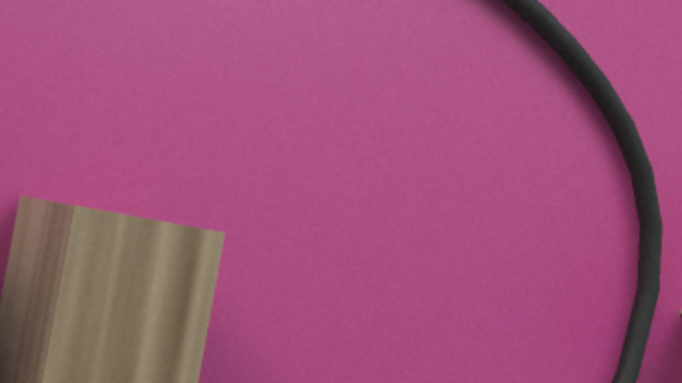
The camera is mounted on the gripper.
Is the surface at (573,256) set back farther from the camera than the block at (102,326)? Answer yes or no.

Yes.

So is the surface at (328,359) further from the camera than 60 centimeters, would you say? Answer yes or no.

No.

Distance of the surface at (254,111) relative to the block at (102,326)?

7.0 centimeters.

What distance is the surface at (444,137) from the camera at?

25.6 centimeters.

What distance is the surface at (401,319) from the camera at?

25.1 centimeters.

